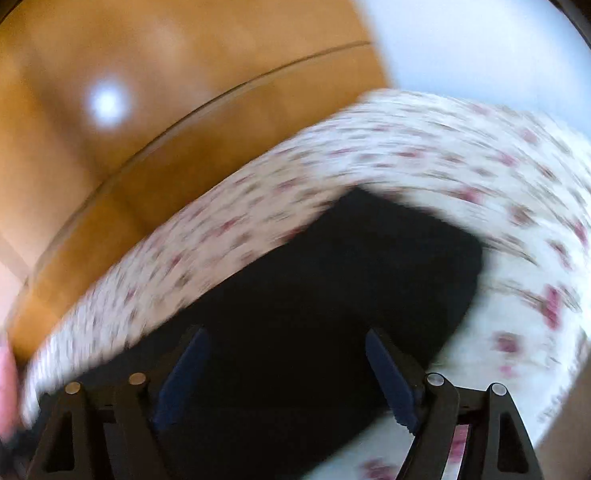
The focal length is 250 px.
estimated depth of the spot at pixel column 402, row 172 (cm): 26.6
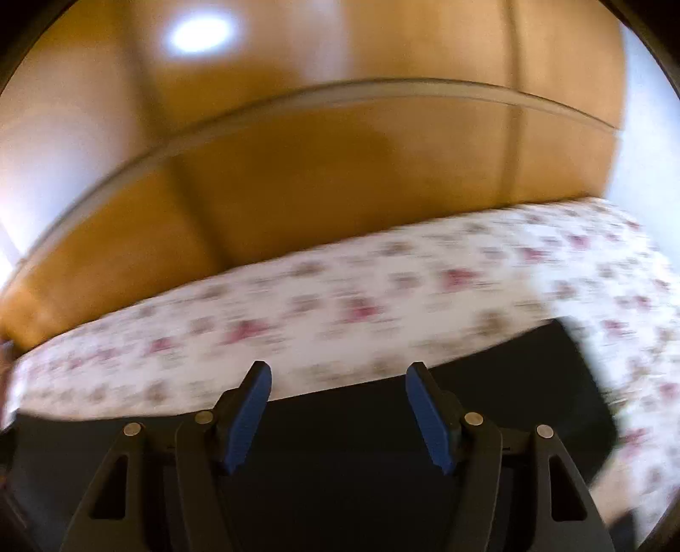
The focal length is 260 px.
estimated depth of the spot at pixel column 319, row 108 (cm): 18.9
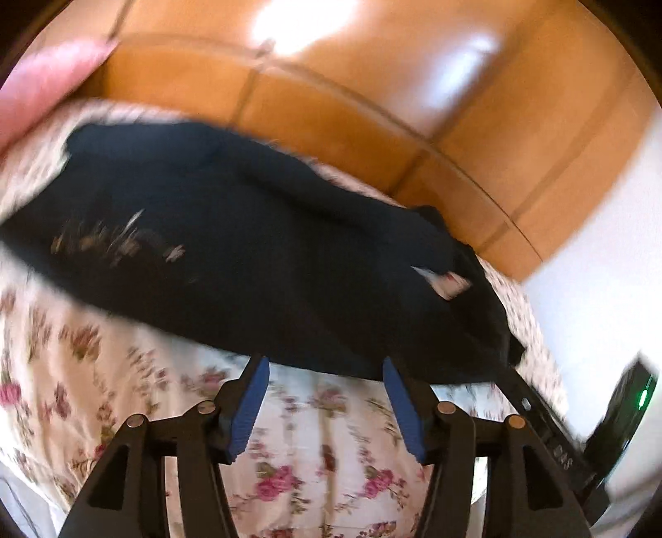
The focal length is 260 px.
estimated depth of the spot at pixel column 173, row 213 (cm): 19.8
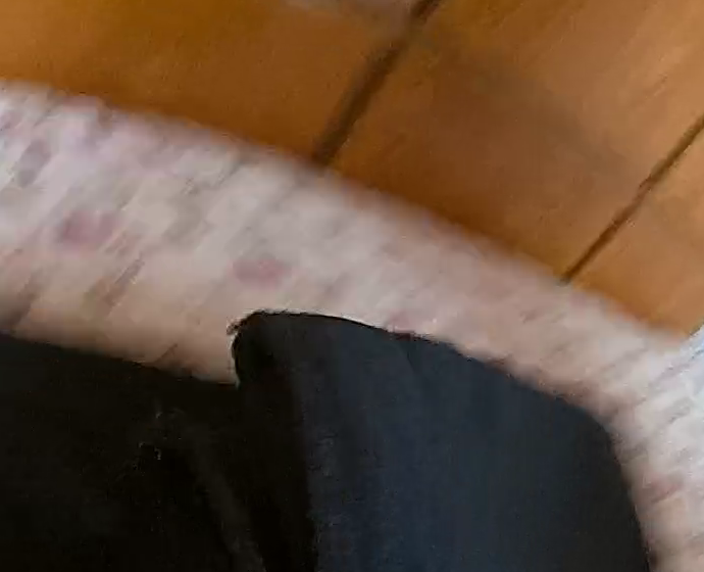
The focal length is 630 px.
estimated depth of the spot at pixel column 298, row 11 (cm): 46.2
